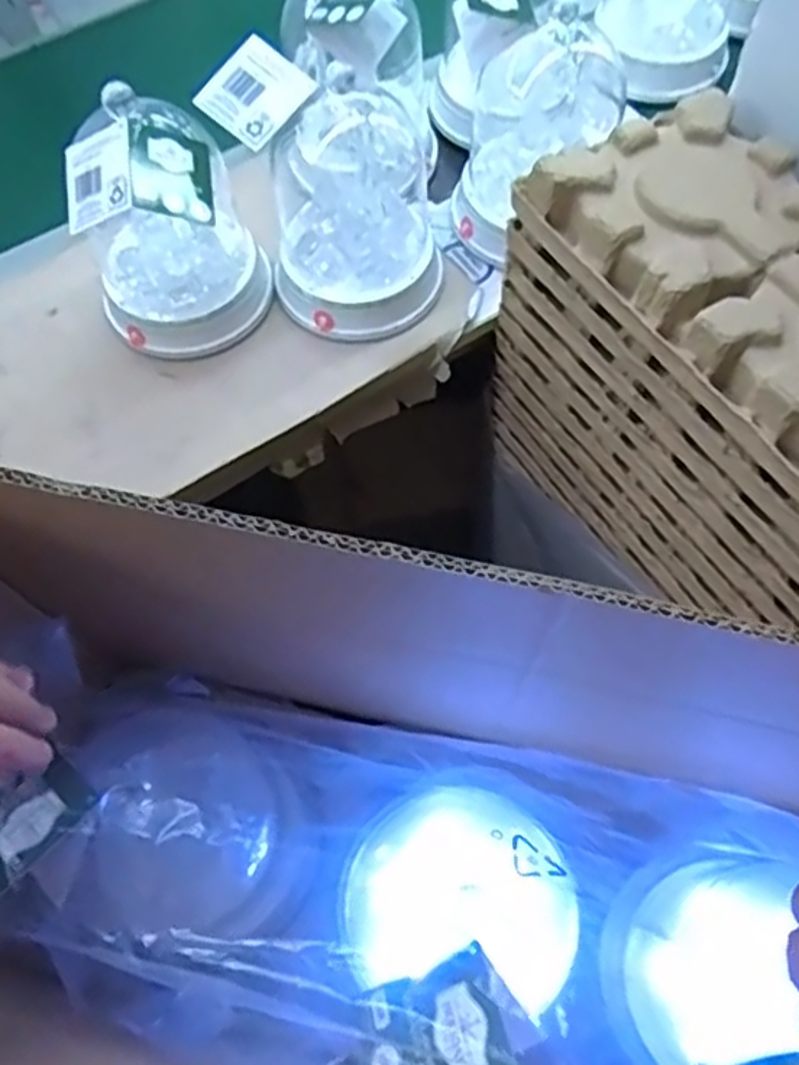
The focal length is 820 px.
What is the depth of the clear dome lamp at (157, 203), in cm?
68.4
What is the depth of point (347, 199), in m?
0.640
